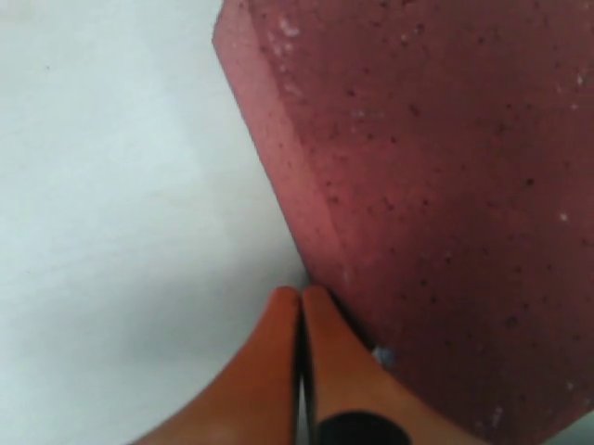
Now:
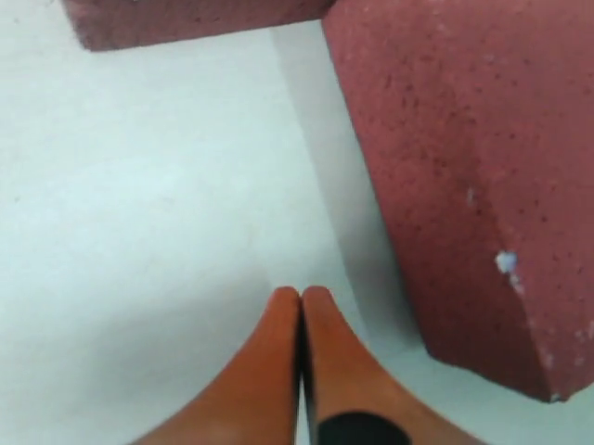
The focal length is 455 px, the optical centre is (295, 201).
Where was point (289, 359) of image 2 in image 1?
on the gripper
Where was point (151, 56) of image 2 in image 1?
out of view
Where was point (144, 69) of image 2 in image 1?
out of view
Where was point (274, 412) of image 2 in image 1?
on the gripper
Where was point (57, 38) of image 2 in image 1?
out of view
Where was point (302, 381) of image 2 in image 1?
on the gripper
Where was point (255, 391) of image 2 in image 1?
on the gripper
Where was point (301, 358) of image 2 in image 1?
on the gripper
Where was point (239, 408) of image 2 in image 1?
on the gripper
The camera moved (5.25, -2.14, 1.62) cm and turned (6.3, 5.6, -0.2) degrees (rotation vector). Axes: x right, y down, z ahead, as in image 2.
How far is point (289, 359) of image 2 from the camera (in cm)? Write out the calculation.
Same point in image 1: it moves with the camera, so can't triangulate
Depth: about 8.2 cm
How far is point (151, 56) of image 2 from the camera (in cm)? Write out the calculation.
Same point in image 1: out of view, so can't triangulate
Depth: about 13.6 cm
